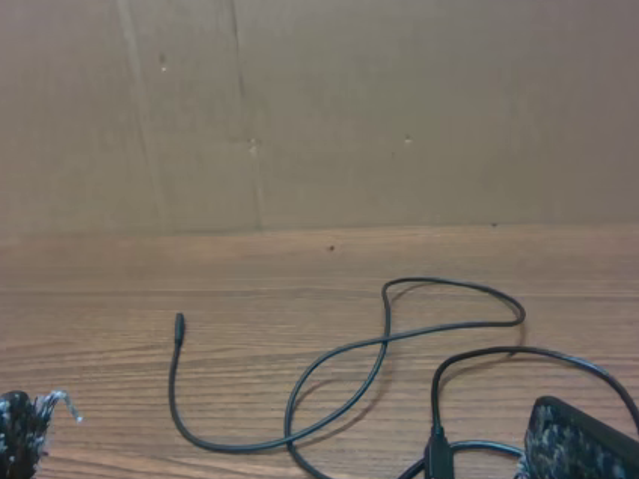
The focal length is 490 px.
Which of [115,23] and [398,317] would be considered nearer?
[398,317]

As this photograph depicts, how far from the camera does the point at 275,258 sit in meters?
0.580

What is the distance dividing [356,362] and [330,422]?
6.7 cm

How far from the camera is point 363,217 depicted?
63.9cm

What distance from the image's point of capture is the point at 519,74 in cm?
54.7

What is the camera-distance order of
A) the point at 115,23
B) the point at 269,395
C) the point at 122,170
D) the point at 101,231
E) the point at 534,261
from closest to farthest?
the point at 269,395
the point at 534,261
the point at 115,23
the point at 122,170
the point at 101,231

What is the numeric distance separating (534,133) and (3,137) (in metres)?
0.694

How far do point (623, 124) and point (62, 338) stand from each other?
632mm

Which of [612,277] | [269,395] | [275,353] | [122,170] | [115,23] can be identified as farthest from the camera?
[122,170]

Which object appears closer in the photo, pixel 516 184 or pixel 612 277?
pixel 612 277

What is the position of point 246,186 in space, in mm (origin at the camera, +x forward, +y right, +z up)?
(642, -97, 71)

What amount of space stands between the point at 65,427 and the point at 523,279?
1.400 ft

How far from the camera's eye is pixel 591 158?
573 millimetres

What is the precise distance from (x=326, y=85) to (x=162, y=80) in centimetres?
20.6

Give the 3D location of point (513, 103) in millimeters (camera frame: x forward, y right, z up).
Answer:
(560, 216, 153)

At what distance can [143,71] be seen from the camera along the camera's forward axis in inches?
23.49

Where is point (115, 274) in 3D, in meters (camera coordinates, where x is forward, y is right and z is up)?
(0.576, -0.247, -0.043)

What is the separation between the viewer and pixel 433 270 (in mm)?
523

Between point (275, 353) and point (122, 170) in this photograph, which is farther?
point (122, 170)

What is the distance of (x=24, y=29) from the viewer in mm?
593

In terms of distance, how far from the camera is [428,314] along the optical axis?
0.451 m

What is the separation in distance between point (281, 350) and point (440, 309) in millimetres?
152

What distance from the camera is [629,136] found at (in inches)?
21.96
